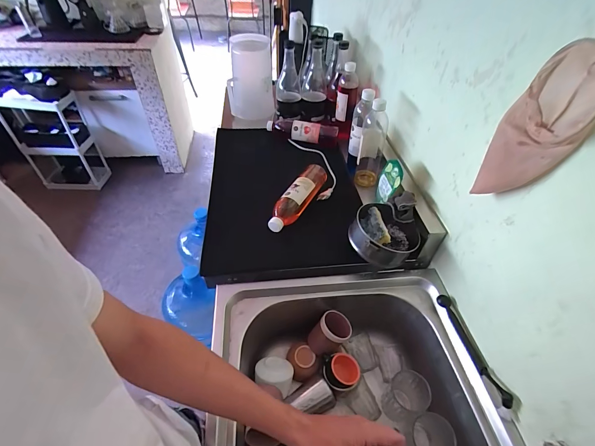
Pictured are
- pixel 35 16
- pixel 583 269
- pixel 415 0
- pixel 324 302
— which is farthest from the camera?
pixel 35 16

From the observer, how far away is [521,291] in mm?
455

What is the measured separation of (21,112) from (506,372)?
7.613 feet

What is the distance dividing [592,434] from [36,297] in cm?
58.6

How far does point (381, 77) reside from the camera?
94.4 cm

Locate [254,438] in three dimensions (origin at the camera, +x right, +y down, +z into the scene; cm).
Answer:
(-7.9, 39.7, 55.8)

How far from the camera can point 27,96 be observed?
1.553 meters

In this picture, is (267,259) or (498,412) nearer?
(498,412)

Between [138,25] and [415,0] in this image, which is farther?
[138,25]

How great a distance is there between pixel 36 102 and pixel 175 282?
1314mm

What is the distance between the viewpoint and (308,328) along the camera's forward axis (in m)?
0.695

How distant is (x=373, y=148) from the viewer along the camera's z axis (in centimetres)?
81.9

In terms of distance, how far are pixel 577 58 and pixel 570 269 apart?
25.5 cm

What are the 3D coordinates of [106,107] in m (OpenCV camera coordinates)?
(-1.114, -0.676, 1.769)

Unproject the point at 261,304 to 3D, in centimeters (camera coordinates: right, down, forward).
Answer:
(-7.2, 16.6, 61.8)

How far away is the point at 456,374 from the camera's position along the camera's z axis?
55.1 centimetres

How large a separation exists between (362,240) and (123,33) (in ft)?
6.409

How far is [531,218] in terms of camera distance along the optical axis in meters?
0.435

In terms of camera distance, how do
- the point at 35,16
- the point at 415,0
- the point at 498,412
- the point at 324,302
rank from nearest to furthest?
the point at 498,412
the point at 324,302
the point at 415,0
the point at 35,16

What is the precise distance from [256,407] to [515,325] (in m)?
0.403

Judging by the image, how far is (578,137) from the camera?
1.148 feet

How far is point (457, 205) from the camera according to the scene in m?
0.603

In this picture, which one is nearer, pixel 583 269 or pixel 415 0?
pixel 583 269
